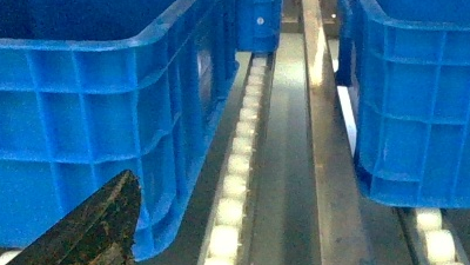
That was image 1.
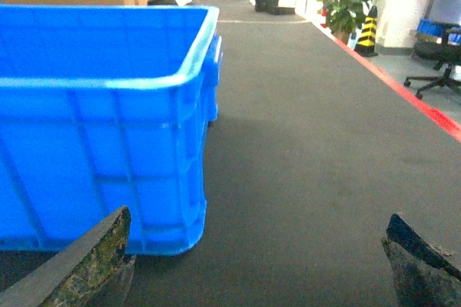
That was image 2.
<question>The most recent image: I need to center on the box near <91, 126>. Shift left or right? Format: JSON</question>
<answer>{"value": "left"}</answer>
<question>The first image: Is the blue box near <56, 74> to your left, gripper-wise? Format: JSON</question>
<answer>{"value": true}</answer>
